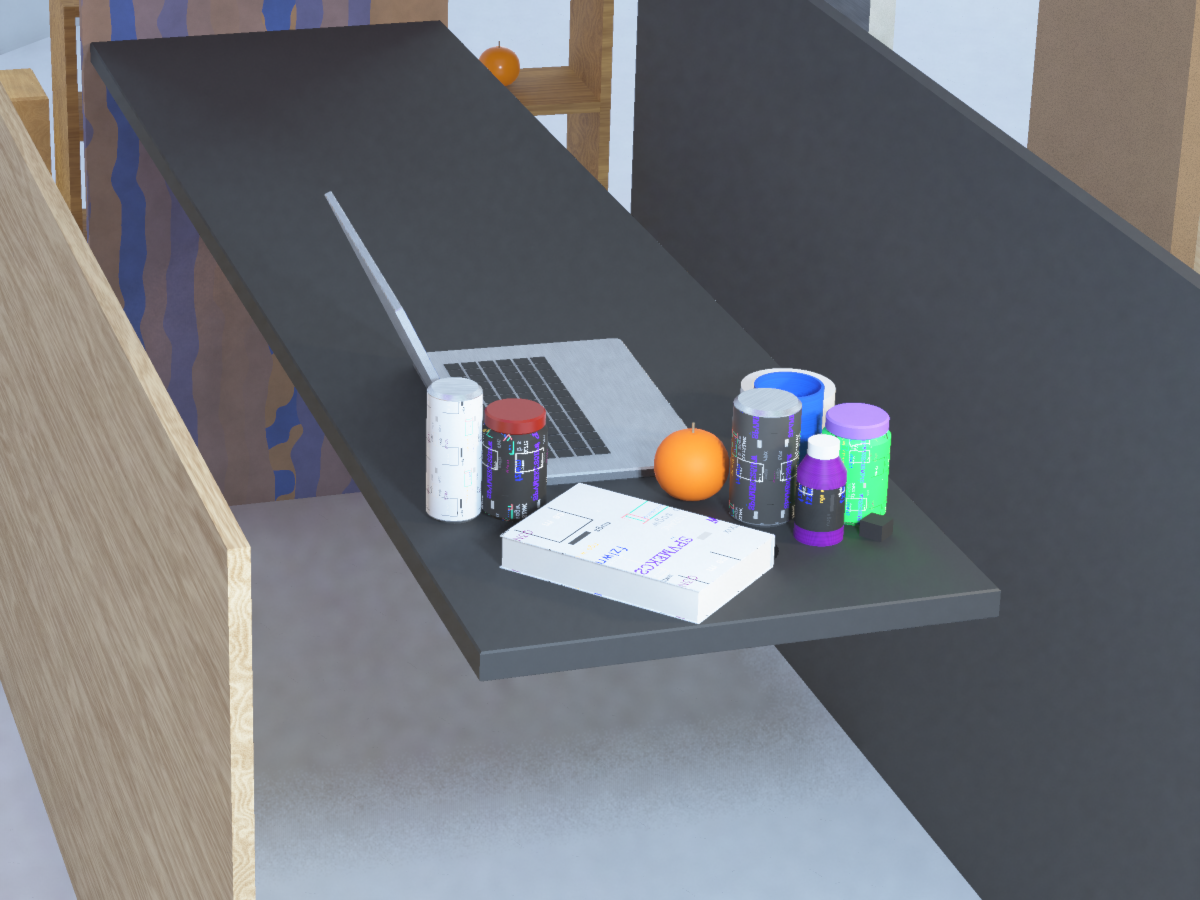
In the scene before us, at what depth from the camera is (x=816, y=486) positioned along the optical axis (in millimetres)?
3161

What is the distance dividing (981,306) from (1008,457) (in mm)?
178

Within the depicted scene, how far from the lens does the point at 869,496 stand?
10.553 feet

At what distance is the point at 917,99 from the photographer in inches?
155.40

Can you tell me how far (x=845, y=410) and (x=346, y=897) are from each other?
1080mm

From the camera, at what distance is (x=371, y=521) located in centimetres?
494.2

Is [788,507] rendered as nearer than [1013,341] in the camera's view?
Yes

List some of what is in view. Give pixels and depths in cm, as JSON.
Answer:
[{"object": "block", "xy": [876, 527], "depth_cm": 319.6}, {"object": "laptop", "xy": [566, 378], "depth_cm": 352.3}]

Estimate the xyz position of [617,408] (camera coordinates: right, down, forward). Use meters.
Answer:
(0.018, -0.043, 3.452)

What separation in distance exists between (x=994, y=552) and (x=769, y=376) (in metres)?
0.673

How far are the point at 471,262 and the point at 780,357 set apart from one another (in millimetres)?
723

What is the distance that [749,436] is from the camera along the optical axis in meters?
3.184

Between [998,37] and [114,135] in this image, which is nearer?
[114,135]

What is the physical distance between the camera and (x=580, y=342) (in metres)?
3.618

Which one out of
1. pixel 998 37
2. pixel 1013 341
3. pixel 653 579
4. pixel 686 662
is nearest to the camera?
pixel 653 579

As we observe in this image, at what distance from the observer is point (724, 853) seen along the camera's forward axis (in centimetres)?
408.5

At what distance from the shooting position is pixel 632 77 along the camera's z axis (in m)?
7.016

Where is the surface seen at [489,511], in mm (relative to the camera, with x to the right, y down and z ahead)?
(-107, 59, 3216)
